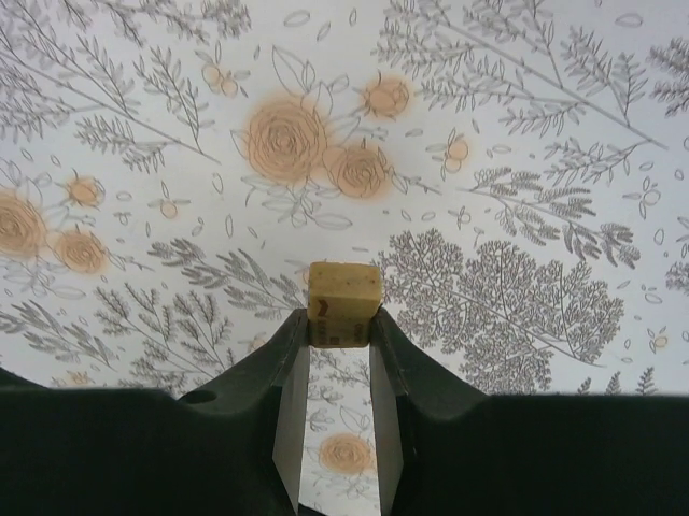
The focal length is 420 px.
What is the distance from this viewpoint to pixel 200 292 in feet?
0.843

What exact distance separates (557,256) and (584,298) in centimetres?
3.3

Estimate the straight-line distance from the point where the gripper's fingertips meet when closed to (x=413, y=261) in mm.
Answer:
103

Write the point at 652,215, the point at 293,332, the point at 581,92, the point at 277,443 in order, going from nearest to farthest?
1. the point at 277,443
2. the point at 293,332
3. the point at 581,92
4. the point at 652,215

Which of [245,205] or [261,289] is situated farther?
[261,289]

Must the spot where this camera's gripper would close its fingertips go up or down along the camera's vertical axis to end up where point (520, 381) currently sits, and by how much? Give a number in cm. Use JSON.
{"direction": "down", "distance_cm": 5.7}

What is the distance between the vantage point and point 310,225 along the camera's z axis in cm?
23.6

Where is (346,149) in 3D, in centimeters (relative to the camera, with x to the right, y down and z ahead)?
(0.1, -5.8, 21.9)

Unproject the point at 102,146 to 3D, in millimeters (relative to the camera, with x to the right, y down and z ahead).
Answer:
(-130, -62, 224)

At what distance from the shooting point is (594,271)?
23.9 cm

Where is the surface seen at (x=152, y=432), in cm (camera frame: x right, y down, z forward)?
(-1.6, 1.4, 3.5)

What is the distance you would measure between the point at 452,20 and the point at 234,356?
0.226m

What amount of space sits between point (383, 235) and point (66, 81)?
18.2 cm

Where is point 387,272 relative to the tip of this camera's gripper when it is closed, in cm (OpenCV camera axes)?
(2.6, -1.3, 9.6)

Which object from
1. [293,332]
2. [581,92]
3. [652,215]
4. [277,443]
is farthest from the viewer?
[652,215]

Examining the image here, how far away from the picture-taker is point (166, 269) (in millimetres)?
252

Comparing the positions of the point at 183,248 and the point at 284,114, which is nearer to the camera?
the point at 284,114

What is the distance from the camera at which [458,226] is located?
23.2cm

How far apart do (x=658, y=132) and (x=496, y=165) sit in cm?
7.9

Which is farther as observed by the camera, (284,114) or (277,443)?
(284,114)

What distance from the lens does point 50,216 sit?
0.793 ft

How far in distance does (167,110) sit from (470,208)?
167mm

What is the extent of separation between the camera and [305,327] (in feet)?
0.406

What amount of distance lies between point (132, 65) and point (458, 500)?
0.771 feet

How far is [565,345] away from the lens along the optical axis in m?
0.259

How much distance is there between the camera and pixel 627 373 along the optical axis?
0.870ft

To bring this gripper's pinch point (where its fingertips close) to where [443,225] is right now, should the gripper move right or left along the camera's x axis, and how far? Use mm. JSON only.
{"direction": "right", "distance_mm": 55}
